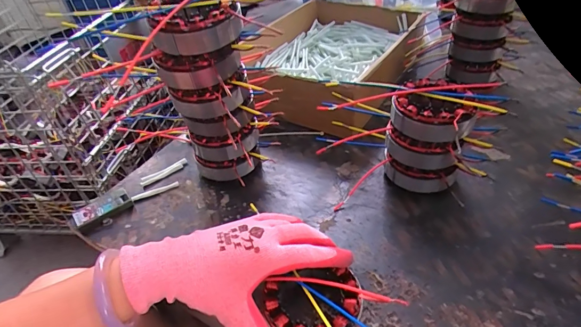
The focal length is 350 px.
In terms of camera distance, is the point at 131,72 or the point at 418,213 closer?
the point at 418,213

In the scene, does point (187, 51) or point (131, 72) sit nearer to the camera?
point (187, 51)

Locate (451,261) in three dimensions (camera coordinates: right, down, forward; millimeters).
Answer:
(162, 99, 358)

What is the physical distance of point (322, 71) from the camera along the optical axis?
585 millimetres

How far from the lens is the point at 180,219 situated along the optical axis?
43.6cm

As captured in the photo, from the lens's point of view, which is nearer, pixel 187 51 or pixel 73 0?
pixel 187 51

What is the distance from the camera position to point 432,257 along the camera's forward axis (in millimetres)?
364

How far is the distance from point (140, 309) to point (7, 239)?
1212 mm

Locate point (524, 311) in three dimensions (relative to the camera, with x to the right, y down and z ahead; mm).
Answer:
(209, 132, 317)

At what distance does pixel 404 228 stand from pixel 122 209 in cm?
34.5

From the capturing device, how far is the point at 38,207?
3.378 feet

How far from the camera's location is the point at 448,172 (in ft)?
1.361

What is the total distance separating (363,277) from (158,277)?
194 millimetres

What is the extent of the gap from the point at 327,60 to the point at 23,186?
0.919 metres

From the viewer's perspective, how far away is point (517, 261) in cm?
35.6

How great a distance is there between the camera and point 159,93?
46.97 inches

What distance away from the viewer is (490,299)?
0.328 m

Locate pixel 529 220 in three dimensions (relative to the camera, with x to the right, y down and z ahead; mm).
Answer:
(264, 63, 392)

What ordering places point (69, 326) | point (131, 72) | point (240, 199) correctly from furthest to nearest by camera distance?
point (131, 72)
point (240, 199)
point (69, 326)

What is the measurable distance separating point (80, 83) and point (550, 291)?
3.395 ft

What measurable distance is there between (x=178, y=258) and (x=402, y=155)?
0.270m

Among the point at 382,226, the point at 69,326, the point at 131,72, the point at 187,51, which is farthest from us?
the point at 131,72

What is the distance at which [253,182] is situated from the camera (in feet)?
1.554
